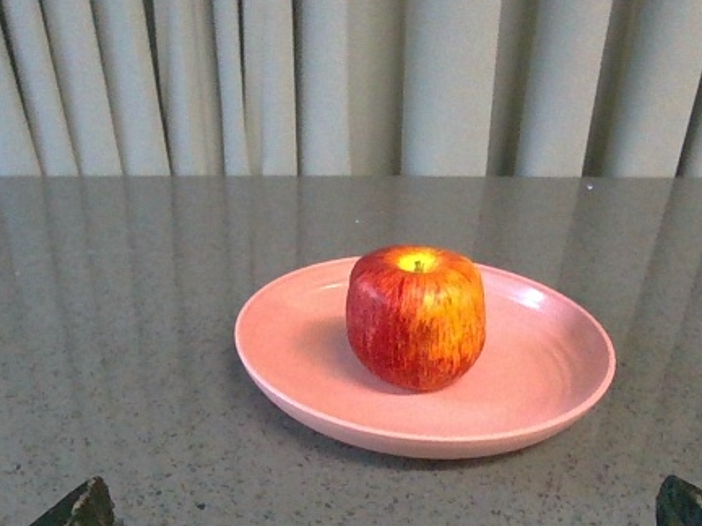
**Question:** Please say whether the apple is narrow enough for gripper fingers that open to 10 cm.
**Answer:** Yes

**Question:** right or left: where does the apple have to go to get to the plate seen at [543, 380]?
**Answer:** right

